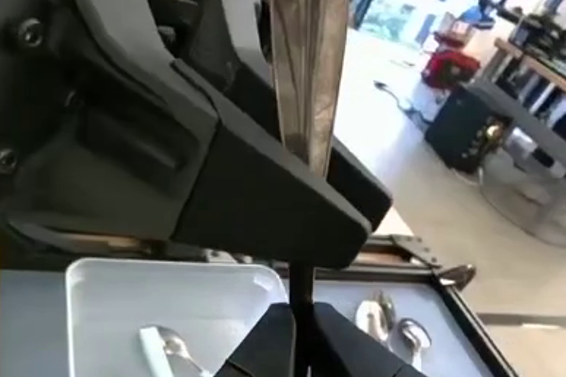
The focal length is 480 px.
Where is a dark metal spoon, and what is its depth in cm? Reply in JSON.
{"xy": [307, 76], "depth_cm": 9.3}
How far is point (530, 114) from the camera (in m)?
3.193
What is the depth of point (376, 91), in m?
4.328
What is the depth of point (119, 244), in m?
0.481
